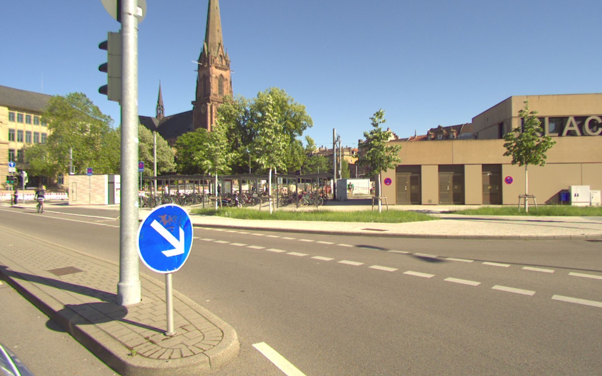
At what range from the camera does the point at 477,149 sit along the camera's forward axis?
26243 millimetres

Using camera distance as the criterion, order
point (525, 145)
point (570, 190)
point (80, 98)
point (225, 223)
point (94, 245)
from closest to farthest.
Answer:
1. point (94, 245)
2. point (225, 223)
3. point (525, 145)
4. point (570, 190)
5. point (80, 98)

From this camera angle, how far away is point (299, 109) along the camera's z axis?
70.4 metres

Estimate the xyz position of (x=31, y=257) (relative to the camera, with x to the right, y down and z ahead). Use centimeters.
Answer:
(-526, 133, 746)

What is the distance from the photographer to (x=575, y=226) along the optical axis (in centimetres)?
1297

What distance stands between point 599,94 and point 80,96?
3403 inches

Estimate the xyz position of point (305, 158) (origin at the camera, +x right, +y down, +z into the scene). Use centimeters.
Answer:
(94, -593, 7650)

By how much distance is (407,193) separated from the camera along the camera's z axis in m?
27.3

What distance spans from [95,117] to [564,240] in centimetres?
8625

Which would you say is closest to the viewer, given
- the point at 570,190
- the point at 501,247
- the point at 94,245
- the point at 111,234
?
the point at 501,247

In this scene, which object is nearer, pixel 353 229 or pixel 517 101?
pixel 353 229

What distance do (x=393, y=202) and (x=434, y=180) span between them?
3.32 m

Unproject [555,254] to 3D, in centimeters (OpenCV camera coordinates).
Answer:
(550, 139, 801)

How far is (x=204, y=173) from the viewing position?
2368 cm

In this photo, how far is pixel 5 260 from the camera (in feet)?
23.8

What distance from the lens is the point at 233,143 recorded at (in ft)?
245

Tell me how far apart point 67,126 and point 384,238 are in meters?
82.4

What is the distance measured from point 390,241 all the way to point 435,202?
17.4 metres

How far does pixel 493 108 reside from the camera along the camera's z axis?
29313 mm

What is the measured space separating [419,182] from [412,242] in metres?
18.1

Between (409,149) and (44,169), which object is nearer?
(409,149)

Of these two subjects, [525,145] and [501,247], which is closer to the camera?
[501,247]

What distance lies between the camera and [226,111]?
245ft
